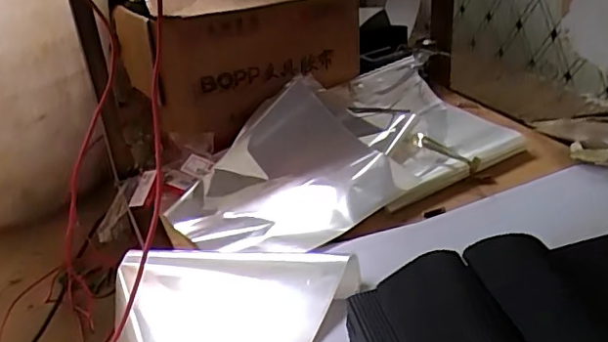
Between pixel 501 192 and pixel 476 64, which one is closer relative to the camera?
pixel 501 192

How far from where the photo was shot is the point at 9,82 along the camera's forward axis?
1013mm

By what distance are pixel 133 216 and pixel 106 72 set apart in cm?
34.6

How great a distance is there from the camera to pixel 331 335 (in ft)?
1.964

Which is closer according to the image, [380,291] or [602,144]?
[380,291]

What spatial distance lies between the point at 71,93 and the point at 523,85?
104.1 centimetres

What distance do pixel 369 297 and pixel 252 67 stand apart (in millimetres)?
623

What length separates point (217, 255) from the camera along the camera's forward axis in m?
0.743

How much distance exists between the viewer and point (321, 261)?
0.690 metres

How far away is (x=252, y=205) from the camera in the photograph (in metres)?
0.841

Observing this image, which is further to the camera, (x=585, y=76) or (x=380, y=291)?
(x=585, y=76)

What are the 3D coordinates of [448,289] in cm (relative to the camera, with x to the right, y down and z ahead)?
(12.3, 10.1, 47.5)

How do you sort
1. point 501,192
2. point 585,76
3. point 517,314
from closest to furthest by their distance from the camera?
point 517,314, point 501,192, point 585,76

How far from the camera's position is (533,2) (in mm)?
1297

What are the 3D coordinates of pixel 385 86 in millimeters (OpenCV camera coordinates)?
(155, -161, 1055)

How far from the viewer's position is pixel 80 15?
1.039 meters

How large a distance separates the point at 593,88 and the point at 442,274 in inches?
37.00

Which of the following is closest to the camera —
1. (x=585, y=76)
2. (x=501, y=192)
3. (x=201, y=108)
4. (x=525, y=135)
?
(x=501, y=192)

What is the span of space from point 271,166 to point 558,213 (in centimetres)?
43.4

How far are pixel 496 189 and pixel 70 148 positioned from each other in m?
0.816

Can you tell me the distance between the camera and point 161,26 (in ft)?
3.235

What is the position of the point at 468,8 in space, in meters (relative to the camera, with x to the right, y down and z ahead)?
(0.444, -0.439, 1.499)

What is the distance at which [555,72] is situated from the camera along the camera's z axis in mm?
1308
